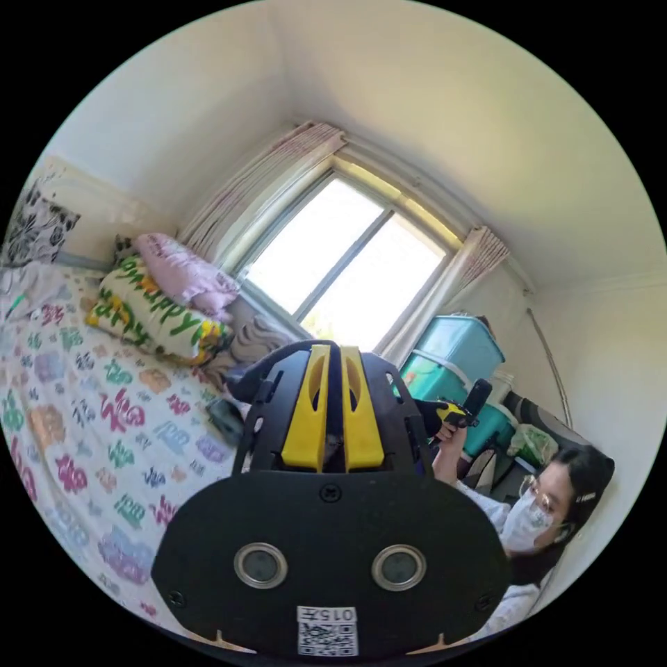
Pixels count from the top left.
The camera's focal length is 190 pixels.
<question>Which object lies further away from the lens, the surface at <165, 358> or the surface at <327, 310>?</question>
<answer>The surface at <327, 310>.</answer>
<question>How far from the camera would you say the surface at <252, 304> is?</question>
<answer>About 1.34 metres.</answer>
<question>Depth of the surface at <173, 364> from the viewer?</question>
<answer>About 0.89 metres.</answer>
<question>The surface at <253, 281> or the surface at <215, 404>, farther from camera?</question>
<answer>The surface at <253, 281>.</answer>
